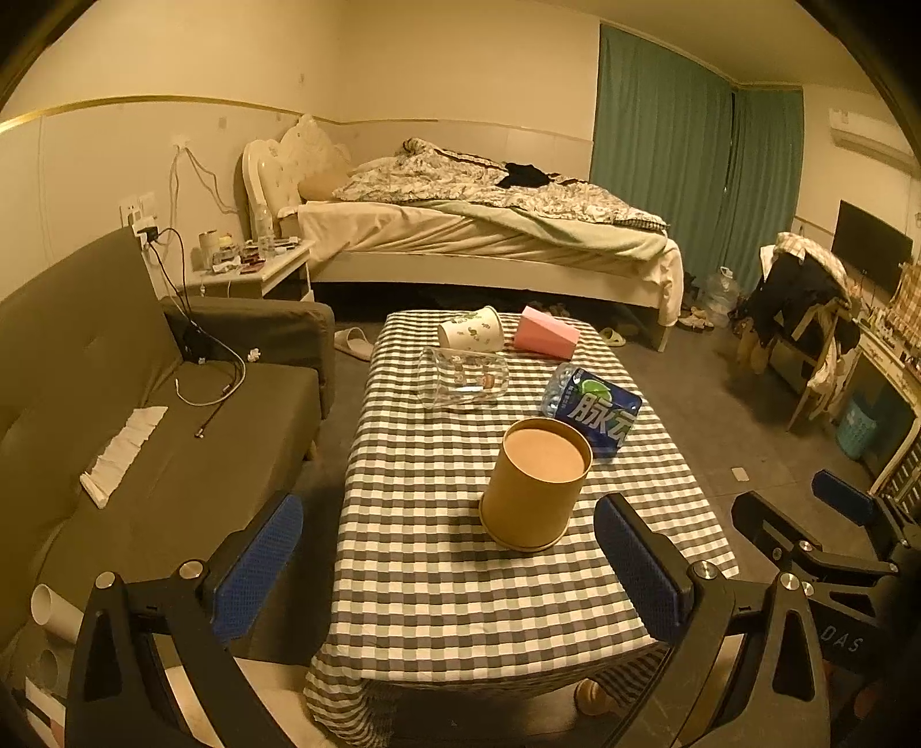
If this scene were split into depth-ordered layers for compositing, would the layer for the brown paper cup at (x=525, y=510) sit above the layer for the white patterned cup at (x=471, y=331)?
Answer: yes
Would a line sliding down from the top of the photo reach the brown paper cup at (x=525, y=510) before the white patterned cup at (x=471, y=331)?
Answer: no
